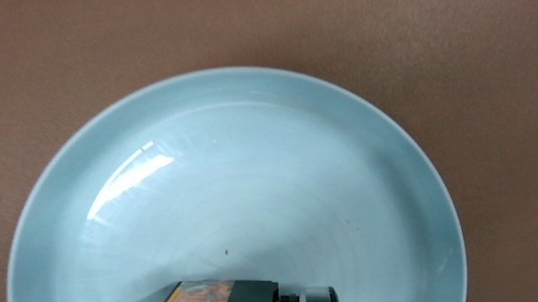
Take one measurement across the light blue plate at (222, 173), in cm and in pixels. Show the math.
Actual span ≈ 17.3 cm
Edges: (19, 221), (458, 225)
Apparent span = √((458 - 19)² + (225 - 221)²) = 439 px
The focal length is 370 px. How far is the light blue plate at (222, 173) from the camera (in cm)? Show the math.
Depth = focal length · actual span / apparent span = 370 · 17.3 / 439 = 14.6 cm
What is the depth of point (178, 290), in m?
0.15
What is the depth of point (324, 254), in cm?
16.7
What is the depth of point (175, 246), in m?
0.16
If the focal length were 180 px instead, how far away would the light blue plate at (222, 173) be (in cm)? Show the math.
Depth = focal length · actual span / apparent span = 180 · 17.3 / 439 = 7.1 cm
